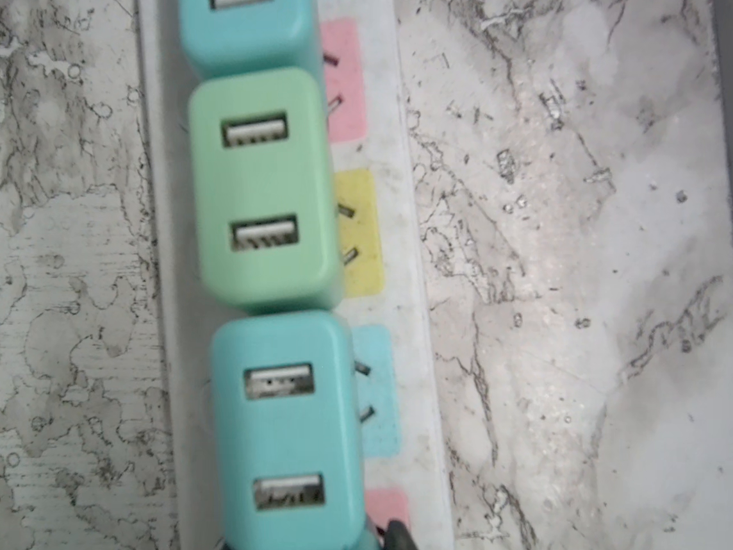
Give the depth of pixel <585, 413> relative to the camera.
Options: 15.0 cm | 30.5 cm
15.0 cm
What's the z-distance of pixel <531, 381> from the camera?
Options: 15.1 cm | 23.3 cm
15.1 cm
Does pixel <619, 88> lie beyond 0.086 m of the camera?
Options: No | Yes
Yes
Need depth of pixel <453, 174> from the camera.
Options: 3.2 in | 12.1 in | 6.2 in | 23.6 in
6.2 in
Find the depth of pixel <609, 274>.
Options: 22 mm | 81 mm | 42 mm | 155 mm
155 mm
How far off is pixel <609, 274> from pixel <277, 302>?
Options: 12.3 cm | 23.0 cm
12.3 cm
